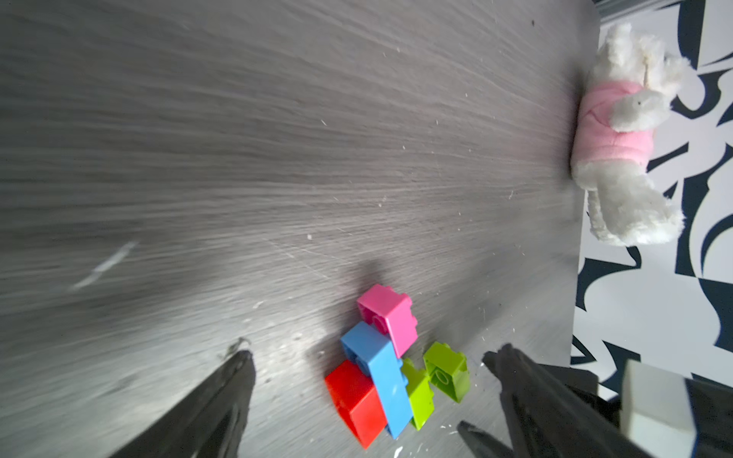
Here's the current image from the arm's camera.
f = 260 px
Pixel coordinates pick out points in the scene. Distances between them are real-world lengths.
### Calculate the distance from the point at (160, 342) to the point at (141, 365). Tell me briefly.
~9 mm

### Along the viewing direction, how far away is the point at (160, 342)? Tell me briefly.
That's 111 mm.

### How far does the point at (418, 71) sit from the point at (288, 132)? Tell me briefly.
Roughly 117 mm in a straight line.

